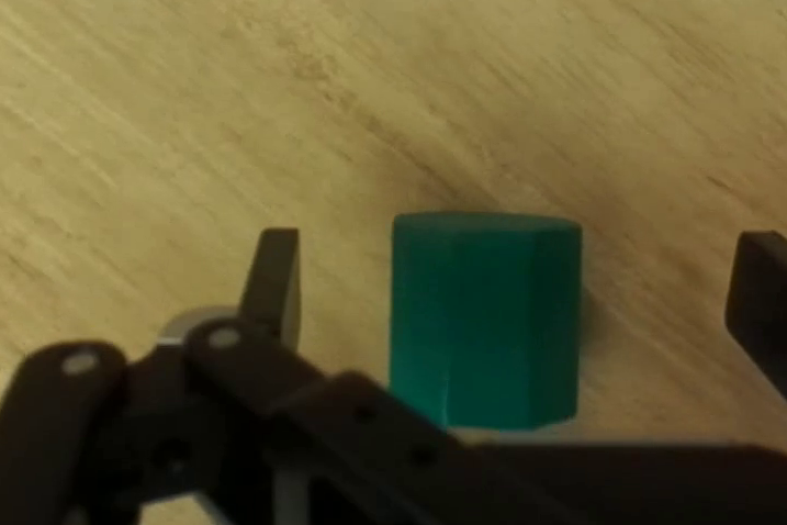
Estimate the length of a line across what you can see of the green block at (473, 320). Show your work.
Actual size: about 3.6 cm
Edges: (390, 319), (581, 323)
Apparent size = sqrt((581 - 390)^2 + (323 - 319)^2) = 191 px
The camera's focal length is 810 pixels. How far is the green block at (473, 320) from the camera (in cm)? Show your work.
Depth = focal length * actual size / apparent size = 810 * 3.6 / 191 = 15.3 cm
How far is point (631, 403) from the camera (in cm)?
18.2
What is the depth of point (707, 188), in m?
0.180
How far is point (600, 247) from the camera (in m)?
0.182
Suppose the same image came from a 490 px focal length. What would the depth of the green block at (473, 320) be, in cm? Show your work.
Depth = focal length * actual size / apparent size = 490 * 3.6 / 191 = 9.2 cm
